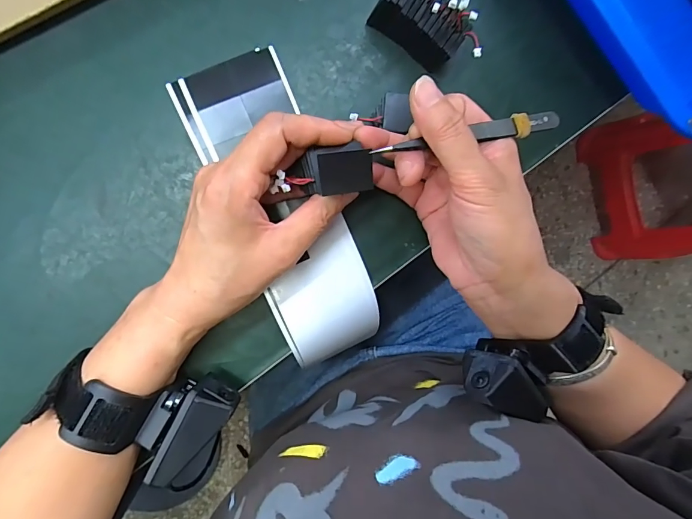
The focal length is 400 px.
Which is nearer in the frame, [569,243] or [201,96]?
[201,96]

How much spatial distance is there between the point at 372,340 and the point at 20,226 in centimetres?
34.0

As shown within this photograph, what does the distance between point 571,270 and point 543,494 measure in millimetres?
1031

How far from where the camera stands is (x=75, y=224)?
260 millimetres

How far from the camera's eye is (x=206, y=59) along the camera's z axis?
265 millimetres

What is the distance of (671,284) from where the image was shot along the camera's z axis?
1.129 metres

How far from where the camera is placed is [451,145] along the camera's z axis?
21.0cm

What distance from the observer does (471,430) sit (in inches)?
9.72

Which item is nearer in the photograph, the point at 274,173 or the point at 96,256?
the point at 274,173

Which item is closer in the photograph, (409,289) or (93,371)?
(93,371)

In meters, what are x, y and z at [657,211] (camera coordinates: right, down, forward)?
(0.849, -0.132, 1.091)

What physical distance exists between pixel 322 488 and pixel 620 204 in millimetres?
1039

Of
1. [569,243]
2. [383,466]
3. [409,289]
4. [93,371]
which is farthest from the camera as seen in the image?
[569,243]

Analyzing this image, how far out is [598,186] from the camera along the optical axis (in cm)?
104.1

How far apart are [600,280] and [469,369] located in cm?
106.2

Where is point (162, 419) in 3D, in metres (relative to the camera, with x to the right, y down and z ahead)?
(-0.111, 0.096, 0.242)

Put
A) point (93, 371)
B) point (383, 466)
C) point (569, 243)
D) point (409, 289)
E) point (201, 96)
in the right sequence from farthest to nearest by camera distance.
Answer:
point (569, 243) → point (409, 289) → point (201, 96) → point (383, 466) → point (93, 371)

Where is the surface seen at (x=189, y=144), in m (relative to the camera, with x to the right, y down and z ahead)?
(-0.104, -0.077, 0.266)

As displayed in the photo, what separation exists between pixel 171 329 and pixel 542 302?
20.8cm

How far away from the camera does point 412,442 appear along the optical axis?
256mm

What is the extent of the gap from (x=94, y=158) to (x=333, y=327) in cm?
19.5

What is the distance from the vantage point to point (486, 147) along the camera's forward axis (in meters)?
0.233

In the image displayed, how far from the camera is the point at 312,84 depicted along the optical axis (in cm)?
27.3
